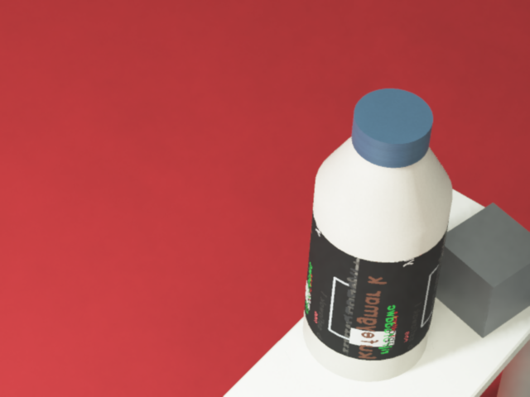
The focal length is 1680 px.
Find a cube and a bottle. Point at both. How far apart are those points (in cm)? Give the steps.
Cube: pixel (486, 270), depth ≈ 71.3 cm
Bottle: pixel (377, 241), depth ≈ 64.8 cm
Offset across the image ≈ 5.2 cm
Depth offset = 71.3 − 64.8 = 6.5 cm
Total distance = √(offset across the image² + depth offset²) = √(5.2² + 6.5²) = 8.3 cm
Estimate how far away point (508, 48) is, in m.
1.175
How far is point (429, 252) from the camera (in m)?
0.663
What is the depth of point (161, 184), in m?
1.075
